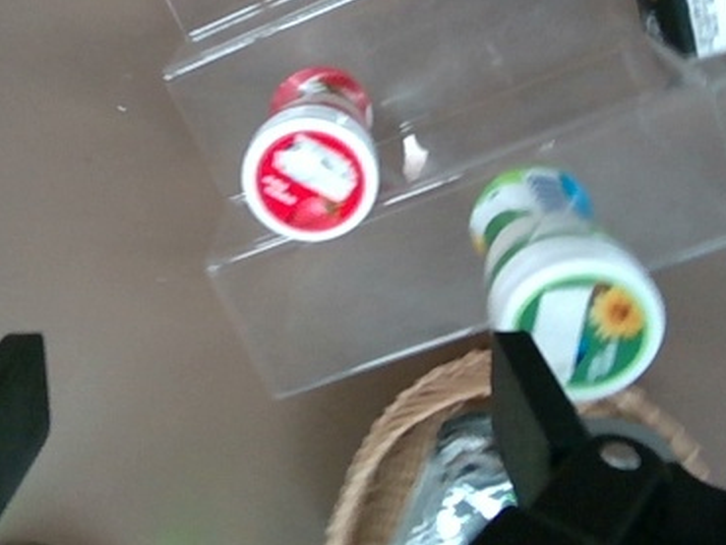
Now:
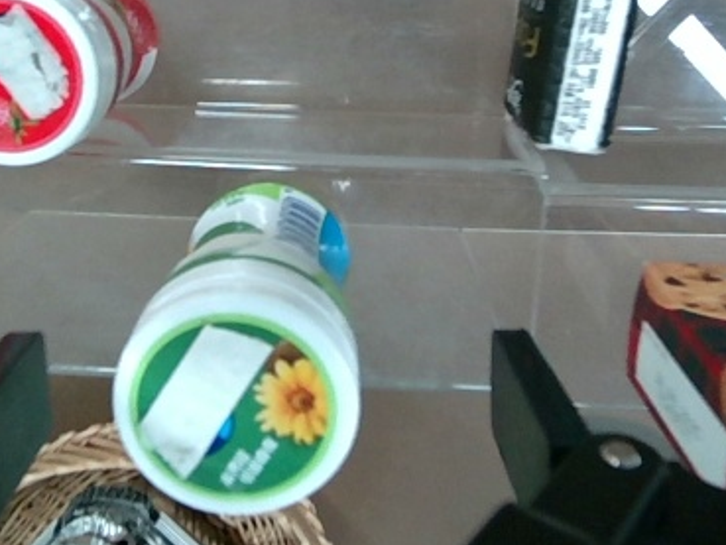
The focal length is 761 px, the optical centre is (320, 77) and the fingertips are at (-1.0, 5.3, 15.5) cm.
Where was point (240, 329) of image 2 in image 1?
[564, 287]
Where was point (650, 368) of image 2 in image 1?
out of view
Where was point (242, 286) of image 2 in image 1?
[551, 260]
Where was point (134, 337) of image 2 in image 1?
[501, 318]
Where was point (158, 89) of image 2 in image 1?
[379, 129]
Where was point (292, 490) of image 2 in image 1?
[637, 367]
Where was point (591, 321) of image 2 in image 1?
out of view
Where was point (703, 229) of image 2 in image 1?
out of view
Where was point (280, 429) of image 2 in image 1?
[614, 334]
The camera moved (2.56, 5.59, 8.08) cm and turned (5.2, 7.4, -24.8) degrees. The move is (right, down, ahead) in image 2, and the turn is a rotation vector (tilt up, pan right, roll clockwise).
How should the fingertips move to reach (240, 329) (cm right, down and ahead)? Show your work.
In image 1: (564, 287)
Lens distortion: small
Without the rotation = (564, 287) rotated by (-5.2, -7.4, 24.8) degrees = (344, 419)
Shift in x = 344 - 240 = 104 px
Pixels from centre = 344 - 320 = 24 px
Depth = (focal length × move right - pixels from centre × move ahead) / shift = (761 × 2.56 - 24 × 8.08) / 104 = (1948.16 - 193.92) / 104 = 1754.24 / 104 = 16.9 cm
Right of the camera = (x - centre x) × depth / focal length = (240 - 320) × 16.9 / 761 = -1.8 cm
Down from the camera = (y - centre y) × depth / focal length = (329 - 77) × 16.9 / 761 = 5.6 cm
Offset = (right, down, depth) - fingertips = (-1.8, 5.6, 16.9) - (-1.0, 5.3, 15.5) = (-0.8, 0.3, 1.4) cm
Between the fingers? maybe
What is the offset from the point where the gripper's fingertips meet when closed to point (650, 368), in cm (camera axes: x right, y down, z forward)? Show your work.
In image 1: out of view, so can't triangulate
Depth by eye ≈ 22.8 cm
Right of the camera = (x - centre x) × depth / focal length = (650 - 320) × 22.8 / 761 = 9.9 cm
Down from the camera = (y - centre y) × depth / focal length = (368 - 77) × 22.8 / 761 = 8.7 cm
Offset = (right, down, depth) - fingertips = (9.9, 8.7, 22.8) - (-1.0, 5.3, 15.5) = (10.9, 3.4, 7.3) cm
Between the fingers? no
